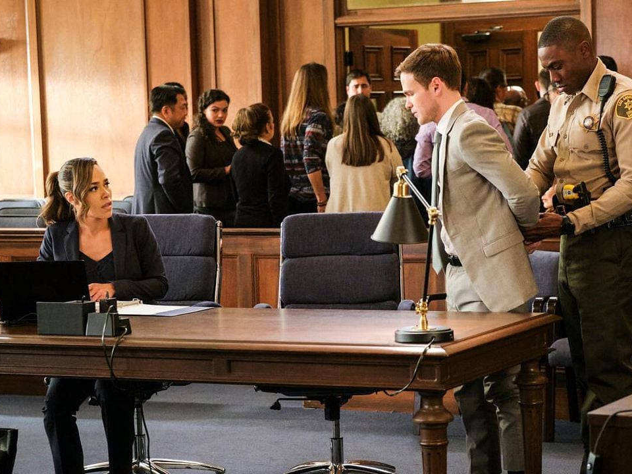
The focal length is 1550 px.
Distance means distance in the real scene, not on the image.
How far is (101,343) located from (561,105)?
6.09 feet

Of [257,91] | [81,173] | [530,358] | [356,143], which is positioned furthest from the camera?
[257,91]

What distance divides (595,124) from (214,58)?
294 inches

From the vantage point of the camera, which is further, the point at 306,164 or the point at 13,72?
the point at 13,72

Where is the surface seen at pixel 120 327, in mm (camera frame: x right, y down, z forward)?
(-570, 264, 4526)

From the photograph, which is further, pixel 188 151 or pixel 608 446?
pixel 188 151

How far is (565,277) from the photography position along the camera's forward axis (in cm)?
520

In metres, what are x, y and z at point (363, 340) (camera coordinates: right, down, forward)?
(0.13, 0.28, 4.22)

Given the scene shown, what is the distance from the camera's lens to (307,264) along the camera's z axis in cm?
667

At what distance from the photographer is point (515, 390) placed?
488 cm

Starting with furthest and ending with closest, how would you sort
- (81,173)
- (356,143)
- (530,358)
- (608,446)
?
(356,143) → (81,173) → (530,358) → (608,446)

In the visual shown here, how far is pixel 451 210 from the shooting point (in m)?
4.77

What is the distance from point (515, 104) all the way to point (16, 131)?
4.34 metres

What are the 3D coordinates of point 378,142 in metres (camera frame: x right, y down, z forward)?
(0.34, -0.52, 8.52)

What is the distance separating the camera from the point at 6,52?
525 inches

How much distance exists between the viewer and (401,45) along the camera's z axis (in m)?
13.4

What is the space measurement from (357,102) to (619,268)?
11.1 feet

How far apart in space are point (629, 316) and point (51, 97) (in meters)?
8.76

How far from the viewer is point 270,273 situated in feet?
26.3

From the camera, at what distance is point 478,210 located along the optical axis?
474cm

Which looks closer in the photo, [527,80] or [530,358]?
[530,358]

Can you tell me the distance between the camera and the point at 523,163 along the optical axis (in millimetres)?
8598

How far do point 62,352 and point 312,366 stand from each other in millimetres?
834
